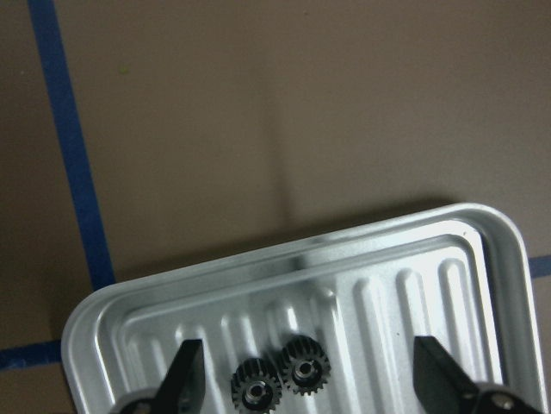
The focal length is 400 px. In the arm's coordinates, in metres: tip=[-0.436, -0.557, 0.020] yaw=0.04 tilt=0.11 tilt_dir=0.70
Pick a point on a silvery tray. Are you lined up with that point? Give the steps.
Silvery tray: at (482, 260)
Where the gripper would land: (301, 336)
Error right in the image: about 0.084 m
Error up in the image: about 0.030 m
Image right, in the arm's axes = (cos(yaw), sin(yaw)) = (cos(0.04), sin(0.04)) = (0.999, 0.040)
Image up, in the arm's axes = (-sin(yaw), cos(yaw)) = (-0.040, 0.999)
Move = error right * image right + error up * image up = 0.084 * (0.999, 0.040) + 0.030 * (-0.040, 0.999) = (0.083, 0.033) m
Target = tip + move = (-0.436, -0.557) + (0.083, 0.033) = (-0.353, -0.524) m
Distance to move = sqrt(0.083^2 + 0.033^2) = 0.089 m
Lined up (within 0.02 m)? 0.089 >= 0.02, so no
